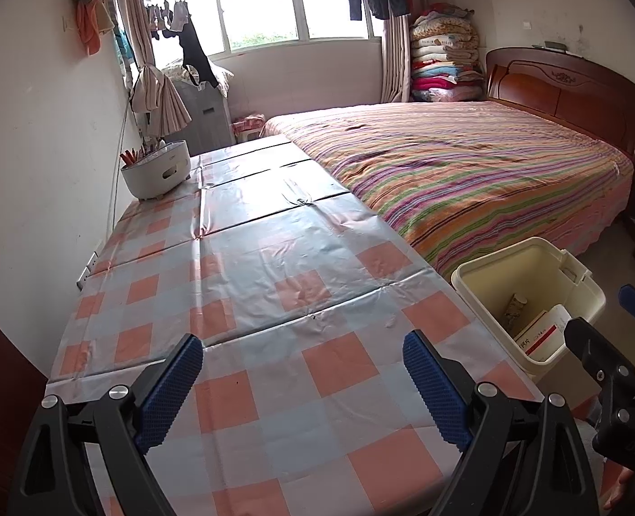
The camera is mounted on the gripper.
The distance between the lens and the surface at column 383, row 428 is 19 cm.
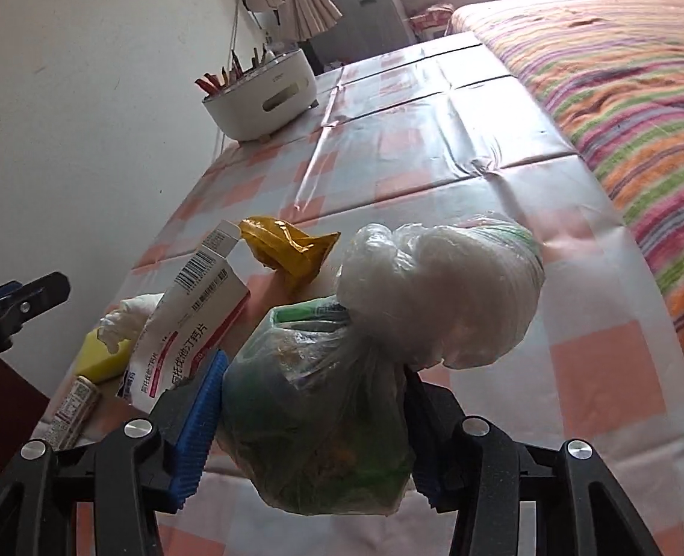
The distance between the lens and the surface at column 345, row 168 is 42 cm.
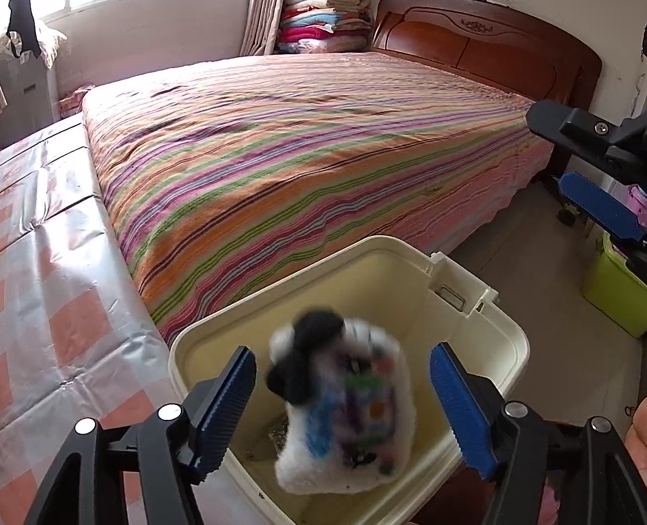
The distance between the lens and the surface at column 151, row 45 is 180 cm.
